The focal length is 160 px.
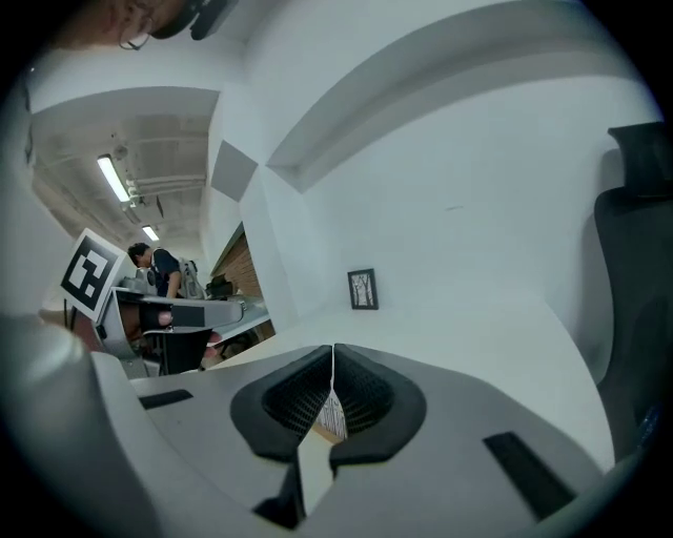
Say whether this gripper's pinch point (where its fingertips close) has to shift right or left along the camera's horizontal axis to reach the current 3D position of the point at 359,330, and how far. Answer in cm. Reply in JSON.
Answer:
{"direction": "right", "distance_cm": 8.0}

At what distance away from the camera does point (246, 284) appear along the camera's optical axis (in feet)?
5.766

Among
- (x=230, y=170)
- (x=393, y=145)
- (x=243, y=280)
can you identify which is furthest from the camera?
(x=243, y=280)

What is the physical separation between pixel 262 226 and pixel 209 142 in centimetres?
76.0

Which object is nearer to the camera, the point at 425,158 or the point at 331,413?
the point at 331,413

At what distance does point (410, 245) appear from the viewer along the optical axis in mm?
460

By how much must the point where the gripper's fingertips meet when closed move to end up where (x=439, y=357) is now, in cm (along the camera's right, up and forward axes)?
(21.2, -12.5, 15.0)

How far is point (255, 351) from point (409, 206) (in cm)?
66.6

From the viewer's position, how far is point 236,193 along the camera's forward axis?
2.632ft

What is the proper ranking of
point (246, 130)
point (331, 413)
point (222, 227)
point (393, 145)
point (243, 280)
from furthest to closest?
1. point (243, 280)
2. point (222, 227)
3. point (246, 130)
4. point (393, 145)
5. point (331, 413)

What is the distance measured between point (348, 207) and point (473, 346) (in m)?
0.558

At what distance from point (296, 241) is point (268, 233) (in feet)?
0.405

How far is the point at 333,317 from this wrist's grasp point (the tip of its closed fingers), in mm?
503

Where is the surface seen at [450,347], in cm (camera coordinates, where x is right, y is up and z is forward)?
(24.2, -16.7, 27.0)

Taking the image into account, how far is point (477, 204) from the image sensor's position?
307 mm

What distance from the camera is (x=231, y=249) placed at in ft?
6.172

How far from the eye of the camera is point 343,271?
67.3cm

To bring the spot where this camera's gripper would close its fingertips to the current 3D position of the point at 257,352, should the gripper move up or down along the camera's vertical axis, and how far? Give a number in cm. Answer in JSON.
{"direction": "down", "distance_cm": 21.9}

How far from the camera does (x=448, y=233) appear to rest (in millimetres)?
378

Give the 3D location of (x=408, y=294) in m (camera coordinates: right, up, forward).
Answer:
(0.246, -0.091, 0.500)

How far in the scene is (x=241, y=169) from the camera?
0.633 metres

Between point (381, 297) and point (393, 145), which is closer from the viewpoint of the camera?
point (393, 145)

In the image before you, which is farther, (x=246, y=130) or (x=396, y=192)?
(x=246, y=130)

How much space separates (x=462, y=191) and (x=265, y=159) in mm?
749

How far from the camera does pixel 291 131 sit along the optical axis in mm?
464

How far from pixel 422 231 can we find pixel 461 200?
0.138m

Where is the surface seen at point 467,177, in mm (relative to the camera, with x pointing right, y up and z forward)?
(338, 232, 305)
